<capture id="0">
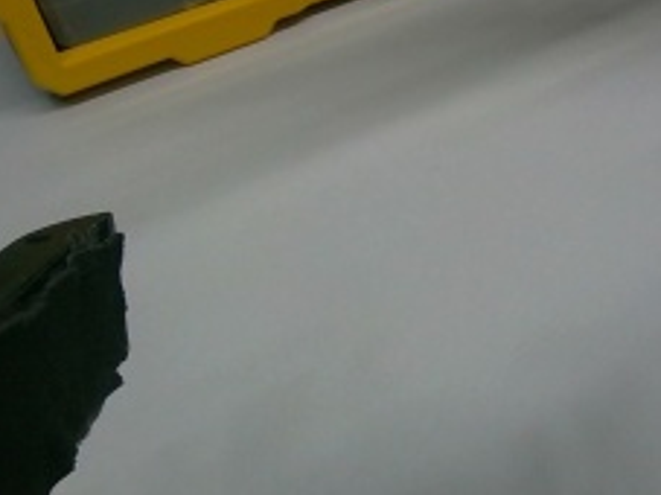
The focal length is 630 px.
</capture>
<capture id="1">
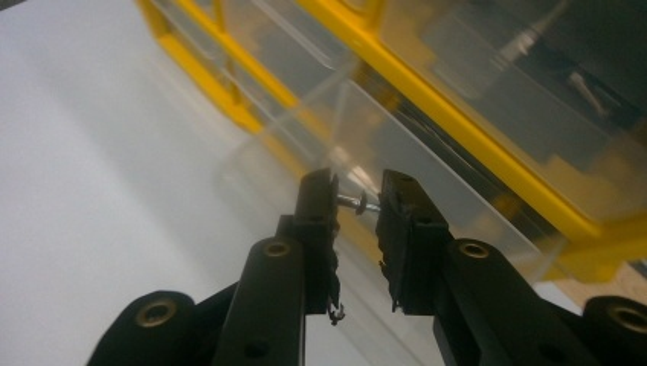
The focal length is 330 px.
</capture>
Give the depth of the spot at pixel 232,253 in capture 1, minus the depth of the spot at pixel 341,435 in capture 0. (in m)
0.126 m
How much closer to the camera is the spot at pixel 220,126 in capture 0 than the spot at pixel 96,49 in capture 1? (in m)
0.066 m
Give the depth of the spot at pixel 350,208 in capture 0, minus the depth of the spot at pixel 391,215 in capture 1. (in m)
0.165 m
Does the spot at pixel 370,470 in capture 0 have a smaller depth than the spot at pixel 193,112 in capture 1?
yes
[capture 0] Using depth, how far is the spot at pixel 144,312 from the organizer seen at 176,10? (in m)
approximately 0.193 m
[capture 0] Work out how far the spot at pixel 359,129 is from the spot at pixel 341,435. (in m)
approximately 0.153 m
